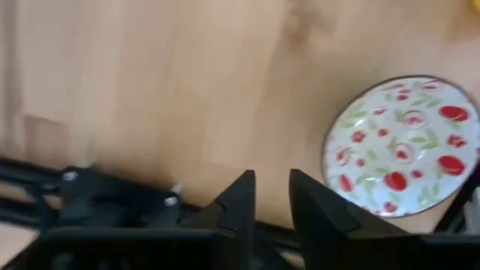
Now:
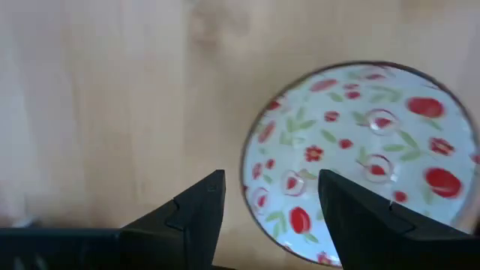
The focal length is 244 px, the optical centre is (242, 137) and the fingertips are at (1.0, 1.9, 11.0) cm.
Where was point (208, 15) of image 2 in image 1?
[301, 15]
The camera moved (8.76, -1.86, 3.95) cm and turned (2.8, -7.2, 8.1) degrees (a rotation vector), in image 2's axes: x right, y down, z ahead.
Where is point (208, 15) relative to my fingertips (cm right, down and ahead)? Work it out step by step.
Match in image 1: (301, 15)
Lens distortion: small
Corrected for the turn = (301, 15) rotated by (-2.8, 7.2, -8.1) degrees = (315, 16)
Disparity in x = 315 - 208 = 107 px
Pixels from centre = 315 - 242 = 73 px
Depth = (focal length · move right - pixels from centre · move ahead) / disparity = (244 · 8.76 - 73 · 3.95) / 107 = (2137.44 - 288.35) / 107 = 1849.09 / 107 = 17.3 cm
Right of the camera ≈ -2.4 cm
Down from the camera ≈ -8.8 cm
From the fingertips = (right, down, depth) - fingertips = (-2.4, -8.8, 17.3) - (1.0, 1.9, 11.0) = (-3.4, -10.7, 6.3) cm
Would closing now pinch that exact spot? no
